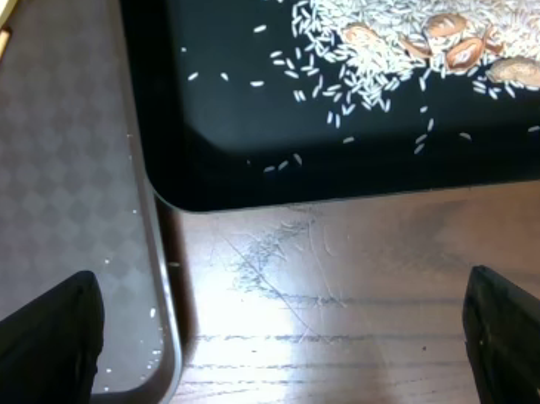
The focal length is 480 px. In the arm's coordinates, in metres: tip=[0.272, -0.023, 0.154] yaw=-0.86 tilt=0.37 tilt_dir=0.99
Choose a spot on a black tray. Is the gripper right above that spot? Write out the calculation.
Black tray: at (224, 129)
Spot straight below the gripper: (306, 179)
Gap right in the image ≈ -0.045 m
Gap up in the image ≈ 0.026 m
Image right, in the arm's axes = (cos(yaw), sin(yaw)) = (cos(-0.86), sin(-0.86)) = (0.652, -0.758)
Image up, in the arm's axes = (-sin(yaw), cos(yaw)) = (0.758, 0.652)
Move = gap right × image right + gap up × image up = -0.045 × (0.652, -0.758) + 0.026 × (0.758, 0.652) = (-0.010, 0.051) m
Target = tip + move = (0.272, -0.023) + (-0.010, 0.051) = (0.262, 0.028) m
Length of the move = √((-0.010)² + 0.051²) = 0.052 m
Lined up (within 0.02 m)? 0.052 ≥ 0.02, so no
